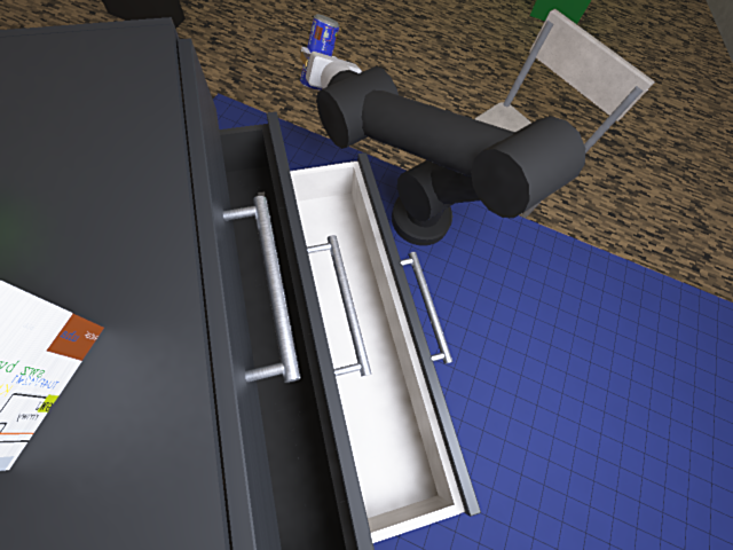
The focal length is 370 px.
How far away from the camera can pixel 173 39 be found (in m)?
0.310

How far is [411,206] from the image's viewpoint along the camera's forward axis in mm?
697

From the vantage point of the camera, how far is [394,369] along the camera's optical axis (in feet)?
1.602

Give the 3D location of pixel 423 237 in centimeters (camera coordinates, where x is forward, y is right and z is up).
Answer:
(75.2, 11.4, 7.5)

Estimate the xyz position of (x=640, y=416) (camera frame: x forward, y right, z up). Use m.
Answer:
(0.687, 0.505, -0.260)

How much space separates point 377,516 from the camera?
42.0cm

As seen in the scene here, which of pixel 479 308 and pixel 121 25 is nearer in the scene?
pixel 121 25

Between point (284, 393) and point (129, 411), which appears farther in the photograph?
point (284, 393)

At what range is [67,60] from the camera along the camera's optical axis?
29.0 cm

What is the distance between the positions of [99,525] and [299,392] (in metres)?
0.210

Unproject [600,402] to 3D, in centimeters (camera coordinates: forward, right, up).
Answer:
(69.0, 43.3, -23.6)

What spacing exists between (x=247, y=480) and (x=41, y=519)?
0.310ft

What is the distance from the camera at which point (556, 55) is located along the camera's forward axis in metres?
1.357

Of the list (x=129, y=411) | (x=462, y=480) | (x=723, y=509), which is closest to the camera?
(x=129, y=411)

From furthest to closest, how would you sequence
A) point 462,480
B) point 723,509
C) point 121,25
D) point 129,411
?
point 723,509 → point 462,480 → point 121,25 → point 129,411

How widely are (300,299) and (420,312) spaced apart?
413mm

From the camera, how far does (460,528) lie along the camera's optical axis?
59.4 cm

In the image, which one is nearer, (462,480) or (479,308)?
(462,480)

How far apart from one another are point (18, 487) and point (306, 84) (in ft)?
2.675

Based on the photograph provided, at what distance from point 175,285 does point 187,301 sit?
1.3 centimetres

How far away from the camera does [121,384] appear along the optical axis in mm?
205

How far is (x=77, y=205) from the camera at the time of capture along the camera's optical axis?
244 mm

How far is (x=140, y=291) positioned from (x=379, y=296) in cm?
33.8
